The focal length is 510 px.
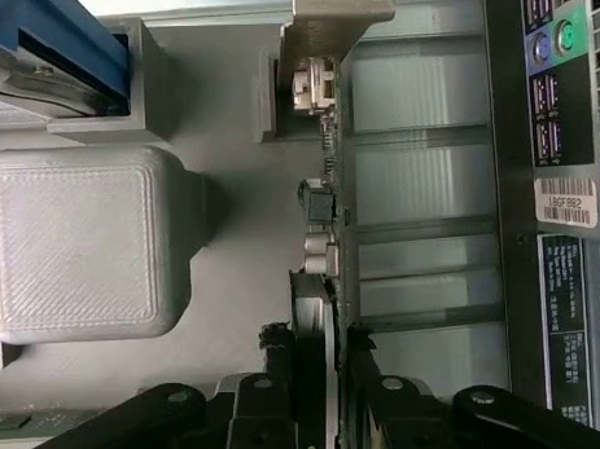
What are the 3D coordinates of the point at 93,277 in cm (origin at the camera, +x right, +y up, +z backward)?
(-2.9, -0.8, -7.2)

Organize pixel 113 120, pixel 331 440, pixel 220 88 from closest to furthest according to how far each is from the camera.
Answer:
pixel 331 440, pixel 113 120, pixel 220 88

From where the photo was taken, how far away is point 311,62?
14.1cm

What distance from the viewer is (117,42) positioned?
0.157 metres

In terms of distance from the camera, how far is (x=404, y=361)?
0.746 ft

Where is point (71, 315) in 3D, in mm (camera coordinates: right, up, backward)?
(-33, -13, -73)

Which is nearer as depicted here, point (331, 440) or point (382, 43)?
point (331, 440)

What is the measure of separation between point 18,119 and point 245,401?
13.3cm

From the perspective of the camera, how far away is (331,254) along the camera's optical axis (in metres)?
0.145

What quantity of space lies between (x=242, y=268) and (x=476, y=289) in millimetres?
102

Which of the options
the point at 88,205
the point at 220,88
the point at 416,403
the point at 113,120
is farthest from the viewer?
the point at 220,88

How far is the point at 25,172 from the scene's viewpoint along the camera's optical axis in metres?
0.071

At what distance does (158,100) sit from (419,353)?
0.501ft

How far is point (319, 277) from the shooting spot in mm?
150

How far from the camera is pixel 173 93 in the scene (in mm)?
205

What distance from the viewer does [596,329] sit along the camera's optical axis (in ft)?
0.688

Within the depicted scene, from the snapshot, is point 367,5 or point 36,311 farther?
point 367,5

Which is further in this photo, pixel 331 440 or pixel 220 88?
pixel 220 88

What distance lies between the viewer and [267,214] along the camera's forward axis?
0.214m

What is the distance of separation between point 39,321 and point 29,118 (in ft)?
0.406

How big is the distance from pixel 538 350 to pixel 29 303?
20.2 cm

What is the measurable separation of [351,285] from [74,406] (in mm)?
128

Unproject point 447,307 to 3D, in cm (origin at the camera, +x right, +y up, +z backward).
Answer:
(6.4, -3.6, -22.7)
